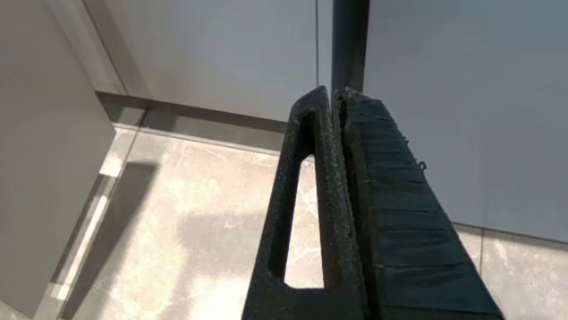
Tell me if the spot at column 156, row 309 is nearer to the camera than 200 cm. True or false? true
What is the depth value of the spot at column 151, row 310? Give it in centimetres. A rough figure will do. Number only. 87
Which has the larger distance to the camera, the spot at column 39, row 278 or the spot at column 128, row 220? spot at column 128, row 220
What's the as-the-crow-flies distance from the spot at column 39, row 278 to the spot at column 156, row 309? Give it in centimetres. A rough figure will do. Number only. 18
